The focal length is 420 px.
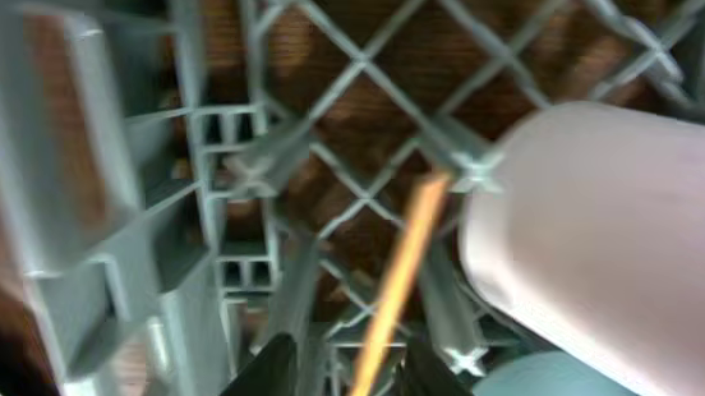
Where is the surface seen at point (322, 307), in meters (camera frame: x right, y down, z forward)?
(-0.015, 0.054, 0.205)

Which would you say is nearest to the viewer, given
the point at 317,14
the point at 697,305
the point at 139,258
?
the point at 697,305

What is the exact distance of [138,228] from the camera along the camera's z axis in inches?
5.22

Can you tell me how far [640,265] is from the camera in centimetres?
9.0

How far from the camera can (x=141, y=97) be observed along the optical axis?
145mm

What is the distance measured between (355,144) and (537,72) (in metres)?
0.08

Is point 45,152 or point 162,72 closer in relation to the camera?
point 45,152

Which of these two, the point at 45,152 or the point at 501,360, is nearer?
the point at 45,152

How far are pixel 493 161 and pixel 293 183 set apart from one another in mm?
113

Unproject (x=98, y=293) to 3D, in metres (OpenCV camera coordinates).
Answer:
(-0.074, 0.028, 0.119)

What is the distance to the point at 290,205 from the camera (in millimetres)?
194

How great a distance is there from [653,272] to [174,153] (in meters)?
0.17

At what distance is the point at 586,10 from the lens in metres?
0.16

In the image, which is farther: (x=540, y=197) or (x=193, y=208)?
(x=193, y=208)

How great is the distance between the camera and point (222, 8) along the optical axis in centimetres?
16.6

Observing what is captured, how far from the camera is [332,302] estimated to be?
0.20 m

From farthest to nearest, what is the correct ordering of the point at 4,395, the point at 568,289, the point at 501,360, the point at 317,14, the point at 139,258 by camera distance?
the point at 4,395 > the point at 501,360 > the point at 317,14 > the point at 139,258 > the point at 568,289

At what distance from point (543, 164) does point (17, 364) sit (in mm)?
294

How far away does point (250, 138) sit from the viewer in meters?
0.18

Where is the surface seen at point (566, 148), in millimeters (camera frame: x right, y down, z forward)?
(58, -13, 112)

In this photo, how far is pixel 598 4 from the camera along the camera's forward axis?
158 mm

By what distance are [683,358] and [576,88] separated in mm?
122

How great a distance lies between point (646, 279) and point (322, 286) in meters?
0.14
